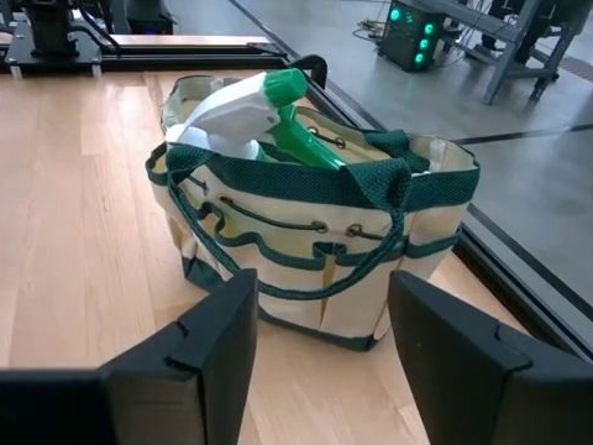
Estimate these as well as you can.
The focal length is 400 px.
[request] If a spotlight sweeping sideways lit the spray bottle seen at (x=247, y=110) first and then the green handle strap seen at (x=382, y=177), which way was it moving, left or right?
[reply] right
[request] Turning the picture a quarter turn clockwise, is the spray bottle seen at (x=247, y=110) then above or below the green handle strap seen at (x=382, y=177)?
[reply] above
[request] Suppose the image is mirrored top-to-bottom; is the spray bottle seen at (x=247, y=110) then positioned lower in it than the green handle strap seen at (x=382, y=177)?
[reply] yes
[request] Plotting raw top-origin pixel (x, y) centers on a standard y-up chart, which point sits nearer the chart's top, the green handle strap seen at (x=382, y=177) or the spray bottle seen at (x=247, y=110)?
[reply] the green handle strap
